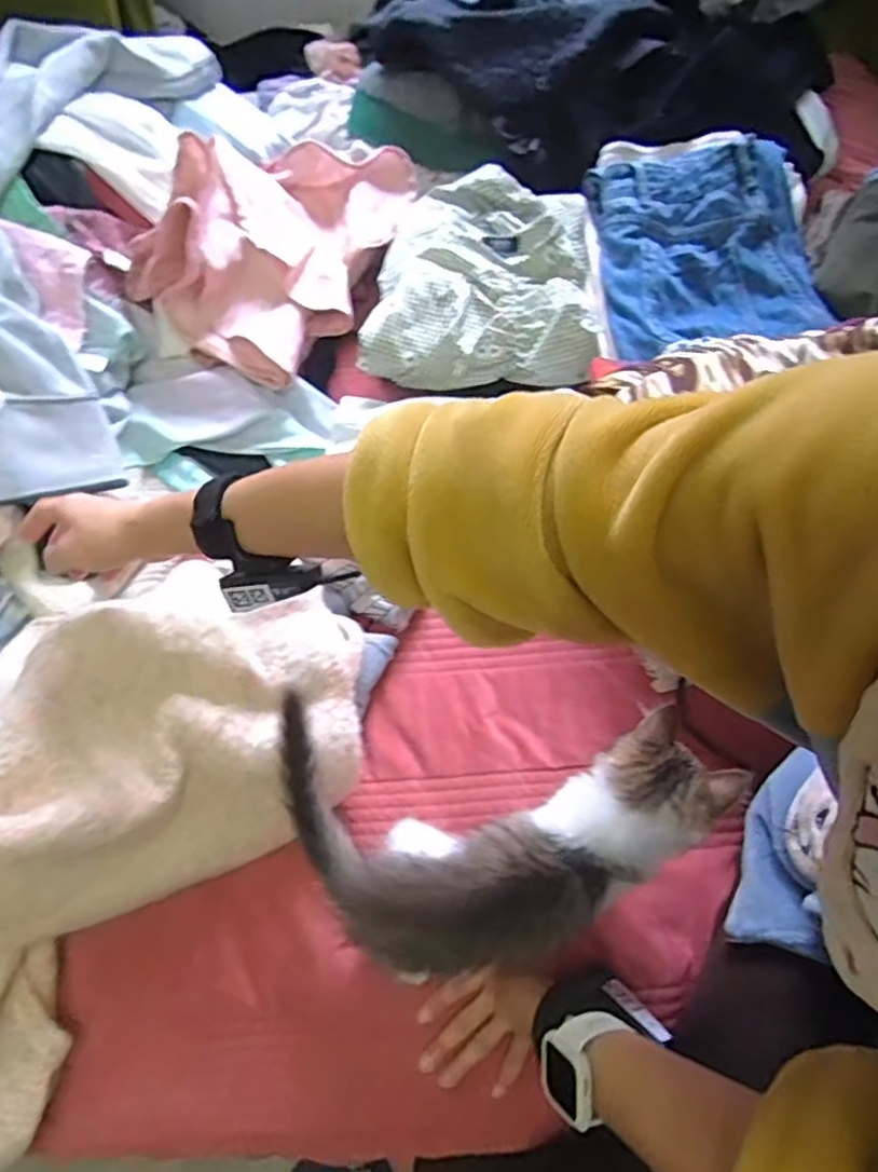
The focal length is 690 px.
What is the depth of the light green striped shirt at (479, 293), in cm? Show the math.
Opposite edges: (358, 331), (598, 329)
Real span ≈ 28.1 cm
Apparent span = √((598 − 358)² + (331 − 329)²) = 240 px
Depth = focal length × real span / apparent span = 690 × 28.1 / 240 = 80.8 cm
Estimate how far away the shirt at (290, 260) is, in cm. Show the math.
Opposite edges: (392, 147), (273, 389)
Real span ≈ 31.4 cm
Apparent span = √((392 − 273)² + (389 − 147)²) = 270 px
Depth = focal length × real span / apparent span = 690 × 31.4 / 270 = 80.2 cm
